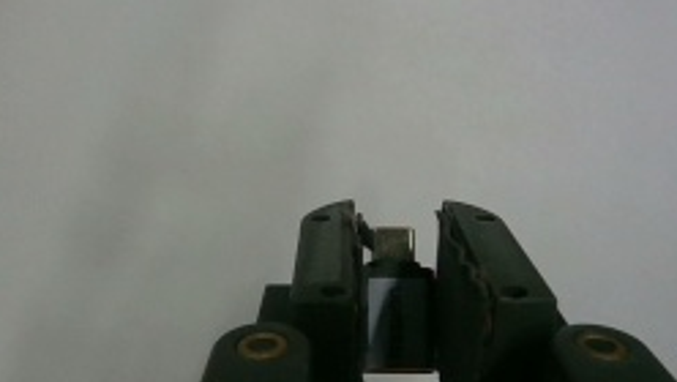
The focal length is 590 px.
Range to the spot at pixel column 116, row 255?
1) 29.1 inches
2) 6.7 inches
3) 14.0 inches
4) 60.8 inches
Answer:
2
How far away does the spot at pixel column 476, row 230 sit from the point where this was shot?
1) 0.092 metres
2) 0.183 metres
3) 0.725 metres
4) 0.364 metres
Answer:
1
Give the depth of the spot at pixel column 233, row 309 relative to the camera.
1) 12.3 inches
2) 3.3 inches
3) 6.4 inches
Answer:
3
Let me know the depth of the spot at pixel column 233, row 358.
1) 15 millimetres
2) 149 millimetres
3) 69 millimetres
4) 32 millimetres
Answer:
3
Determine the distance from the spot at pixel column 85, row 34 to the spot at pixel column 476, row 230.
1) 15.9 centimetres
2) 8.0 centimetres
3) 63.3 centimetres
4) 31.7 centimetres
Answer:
1
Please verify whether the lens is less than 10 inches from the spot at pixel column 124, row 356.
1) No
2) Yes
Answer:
2
